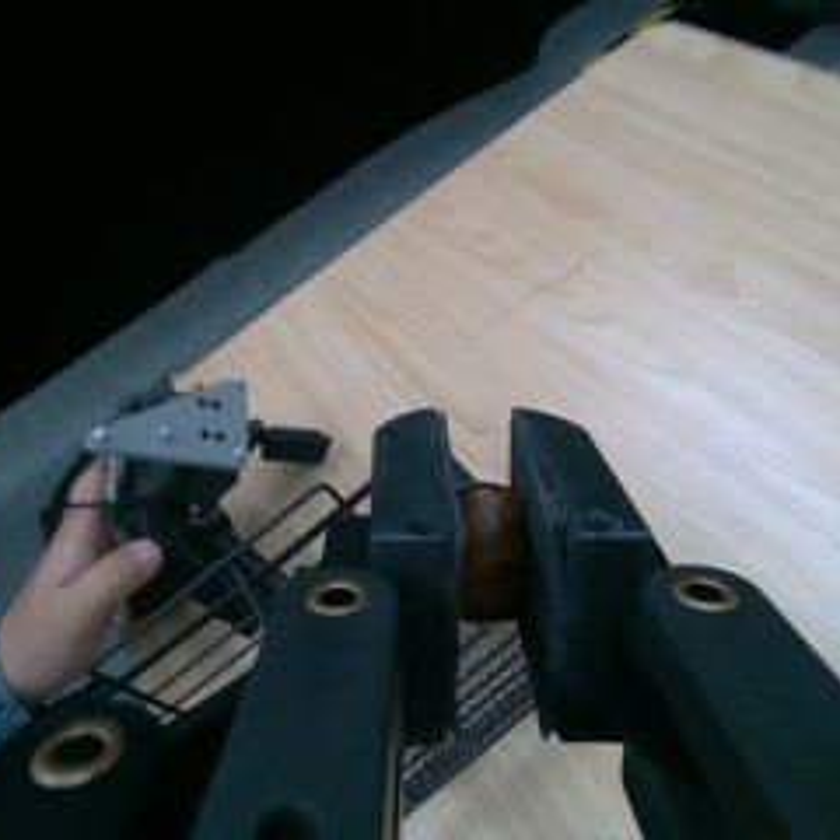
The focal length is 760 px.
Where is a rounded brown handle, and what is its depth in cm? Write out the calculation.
Location: (484, 547)
Opposite edges: (493, 484), (498, 620)
Size in pixels = sqrt((498 - 493)^2 + (620 - 484)^2) = 136 px
Physical size: about 1.7 cm
Distance from the camera = focal length * physical size / size in pixels = 760 * 1.7 / 136 = 9.5 cm
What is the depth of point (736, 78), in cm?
54.5
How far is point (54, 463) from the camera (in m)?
1.460
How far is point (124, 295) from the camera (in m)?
1.430
